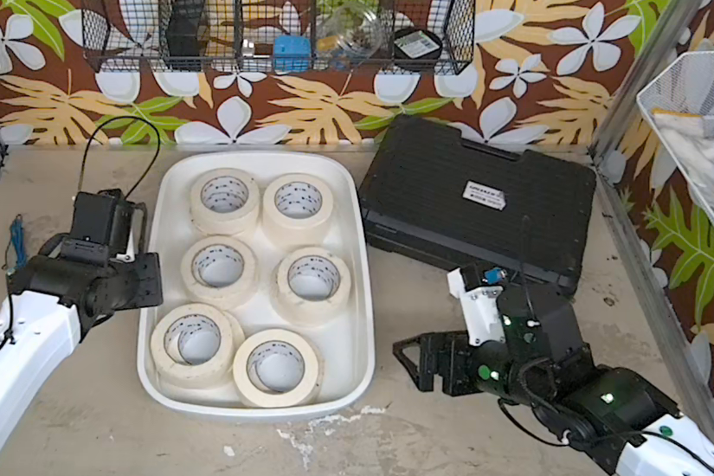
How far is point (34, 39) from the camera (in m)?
1.092
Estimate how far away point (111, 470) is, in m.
0.855
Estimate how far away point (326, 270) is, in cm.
99.6
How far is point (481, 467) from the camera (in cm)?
85.8
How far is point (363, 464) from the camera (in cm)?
86.0
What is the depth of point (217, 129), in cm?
124.9
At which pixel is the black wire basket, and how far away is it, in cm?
(176, 14), 101.5 cm
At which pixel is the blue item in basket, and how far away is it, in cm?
(292, 53), 96.9 cm
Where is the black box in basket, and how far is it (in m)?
(186, 15), 1.018 m
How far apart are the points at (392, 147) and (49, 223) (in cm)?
62.9
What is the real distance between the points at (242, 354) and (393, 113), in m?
0.582
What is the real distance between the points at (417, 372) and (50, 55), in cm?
81.8
